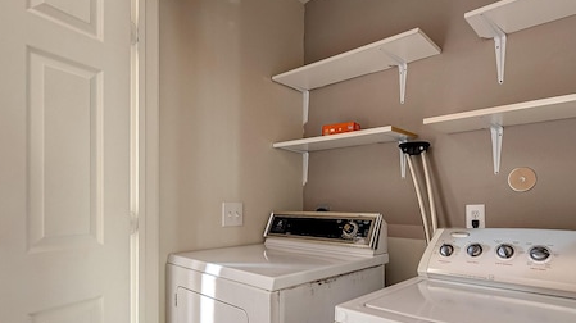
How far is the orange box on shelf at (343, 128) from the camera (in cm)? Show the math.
Endpoints: (321, 131), (360, 124)
Real size ≈ 22.9 cm
Size in the image = √((360 - 321)² + (131 - 124)²) = 40 px
Focal length ≈ 330 px
Depth = focal length · real size / size in the image = 330 · 22.9 / 40 = 188.9 cm
